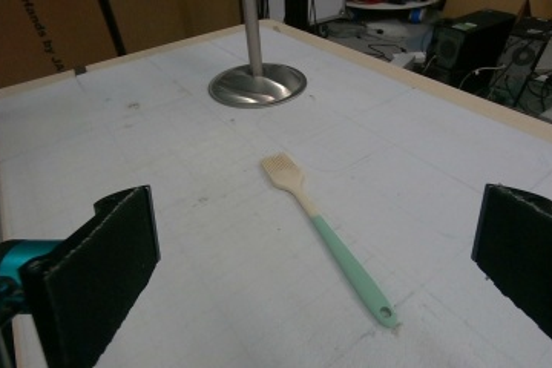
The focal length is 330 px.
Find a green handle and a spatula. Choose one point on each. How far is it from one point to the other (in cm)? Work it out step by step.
Green handle: at (365, 287), depth ≈ 23.8 cm
Spatula: at (284, 172), depth ≈ 33.5 cm
Gap across the image ≈ 10.2 cm
Depth gap = 33.5 - 23.8 = 9.7 cm
Total distance = √(gap across the image² + depth gap²) = √(10.2² + 9.7²) = 14.1 cm
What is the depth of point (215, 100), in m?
0.47
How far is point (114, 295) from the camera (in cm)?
6.8
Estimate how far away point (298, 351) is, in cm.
21.2
